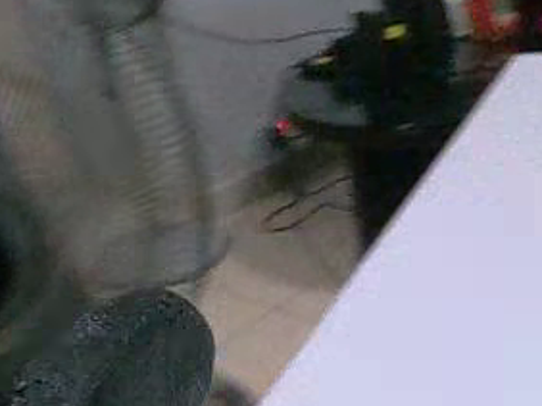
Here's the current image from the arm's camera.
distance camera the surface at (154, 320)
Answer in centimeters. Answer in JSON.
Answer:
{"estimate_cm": 8.8}
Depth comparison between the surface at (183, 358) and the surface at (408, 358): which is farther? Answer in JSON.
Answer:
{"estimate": "surface at (408, 358)"}
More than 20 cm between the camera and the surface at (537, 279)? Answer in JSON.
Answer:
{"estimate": true}
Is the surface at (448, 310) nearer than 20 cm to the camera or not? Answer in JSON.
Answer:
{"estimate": false}
